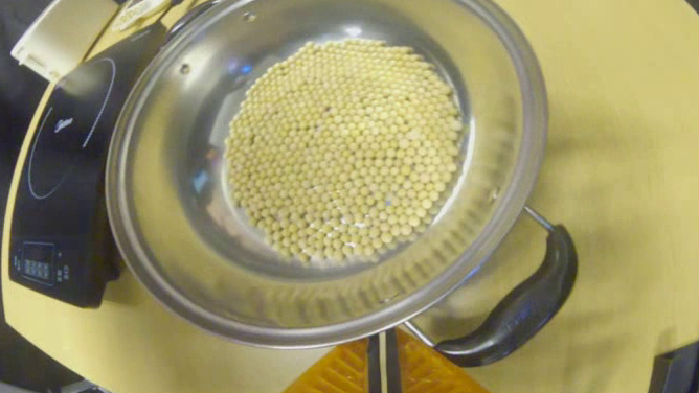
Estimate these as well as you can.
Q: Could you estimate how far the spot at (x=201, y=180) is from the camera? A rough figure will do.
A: 234mm
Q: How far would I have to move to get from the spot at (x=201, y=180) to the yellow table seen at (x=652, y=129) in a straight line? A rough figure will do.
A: 348mm
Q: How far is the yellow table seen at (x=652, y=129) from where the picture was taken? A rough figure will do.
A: 172mm
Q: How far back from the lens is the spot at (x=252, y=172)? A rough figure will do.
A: 229mm
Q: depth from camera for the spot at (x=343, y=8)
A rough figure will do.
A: 217mm
